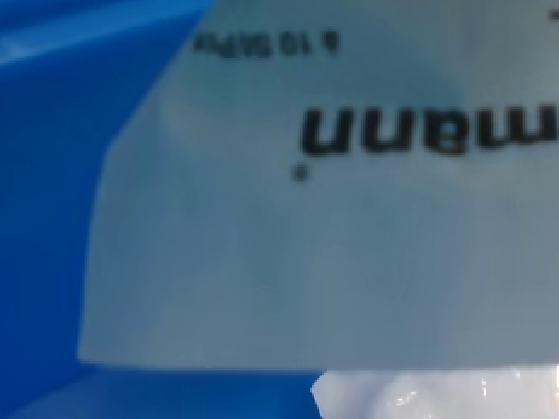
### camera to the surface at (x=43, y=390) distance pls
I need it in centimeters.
approximately 29.5cm

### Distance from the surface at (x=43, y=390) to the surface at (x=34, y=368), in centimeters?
approximately 1.3cm

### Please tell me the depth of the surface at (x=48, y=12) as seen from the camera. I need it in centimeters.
approximately 19.7cm

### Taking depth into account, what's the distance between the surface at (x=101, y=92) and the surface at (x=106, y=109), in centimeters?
approximately 0.6cm

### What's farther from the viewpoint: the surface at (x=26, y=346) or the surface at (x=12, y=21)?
the surface at (x=26, y=346)

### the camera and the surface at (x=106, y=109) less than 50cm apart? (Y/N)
Y

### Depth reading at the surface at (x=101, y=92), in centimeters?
approximately 20.7cm

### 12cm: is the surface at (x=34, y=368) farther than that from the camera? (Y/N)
Y

